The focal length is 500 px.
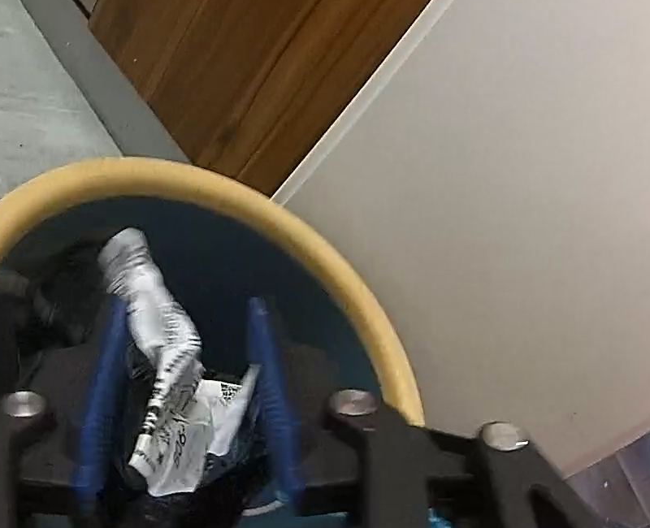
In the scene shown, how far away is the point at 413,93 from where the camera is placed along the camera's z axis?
295 mm

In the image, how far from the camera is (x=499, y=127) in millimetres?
275

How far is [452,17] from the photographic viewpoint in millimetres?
267

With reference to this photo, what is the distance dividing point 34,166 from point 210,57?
0.831 feet

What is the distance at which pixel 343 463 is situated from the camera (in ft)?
0.249

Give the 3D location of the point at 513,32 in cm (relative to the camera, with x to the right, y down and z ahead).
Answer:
(11.7, -12.5, 25.3)

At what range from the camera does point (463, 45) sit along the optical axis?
0.270 m

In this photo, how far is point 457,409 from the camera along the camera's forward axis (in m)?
0.334

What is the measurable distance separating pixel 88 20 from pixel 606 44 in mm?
658

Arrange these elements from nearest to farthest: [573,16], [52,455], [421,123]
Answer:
[52,455], [573,16], [421,123]

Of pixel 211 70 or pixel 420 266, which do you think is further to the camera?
pixel 211 70

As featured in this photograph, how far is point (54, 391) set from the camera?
3.10 inches

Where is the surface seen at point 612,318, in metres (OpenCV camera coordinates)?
(0.177, 0.038, 0.267)

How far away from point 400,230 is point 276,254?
0.270 feet

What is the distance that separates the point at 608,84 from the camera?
0.235 metres

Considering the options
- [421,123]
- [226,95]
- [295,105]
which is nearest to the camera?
[421,123]

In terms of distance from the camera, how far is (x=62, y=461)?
0.065 m

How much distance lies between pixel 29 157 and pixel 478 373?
53.8 centimetres

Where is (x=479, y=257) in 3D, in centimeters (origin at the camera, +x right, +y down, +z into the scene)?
(9.7, -0.2, 30.3)

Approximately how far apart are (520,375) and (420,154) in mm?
156

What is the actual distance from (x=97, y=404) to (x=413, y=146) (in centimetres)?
26.5

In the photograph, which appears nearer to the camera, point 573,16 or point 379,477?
point 379,477
